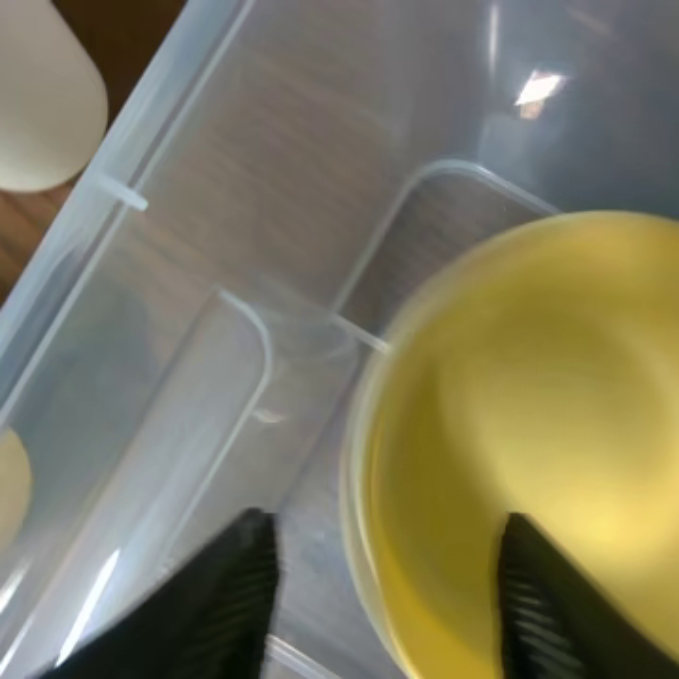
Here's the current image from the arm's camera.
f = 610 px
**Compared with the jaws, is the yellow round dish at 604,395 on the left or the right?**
The answer is right.

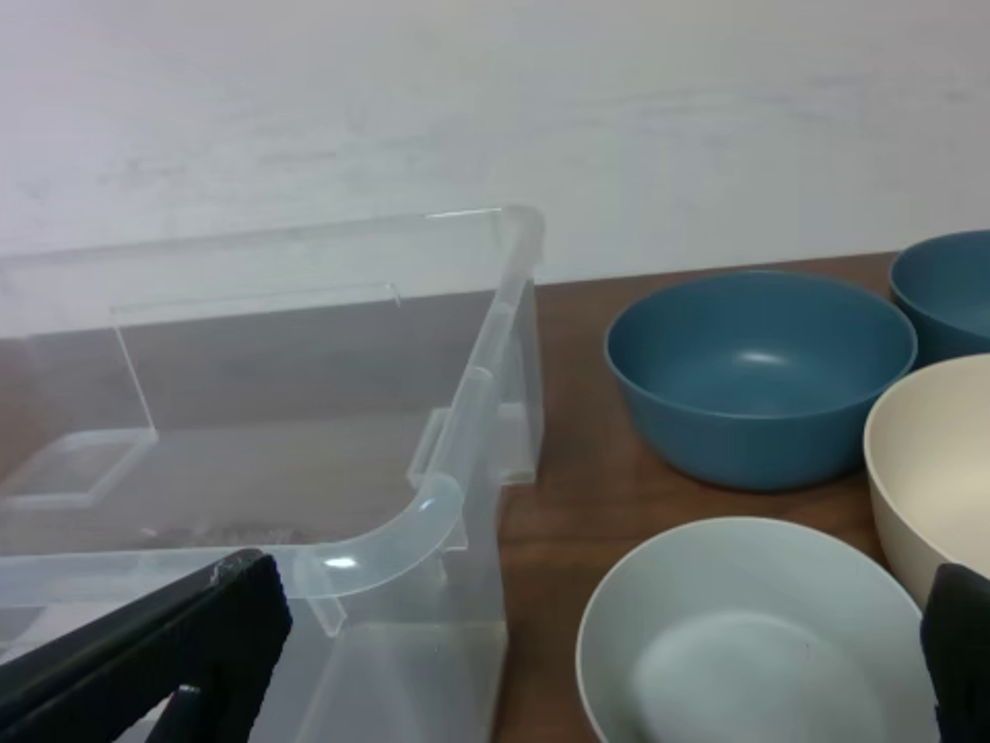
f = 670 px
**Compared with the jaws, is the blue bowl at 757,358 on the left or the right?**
The answer is right.

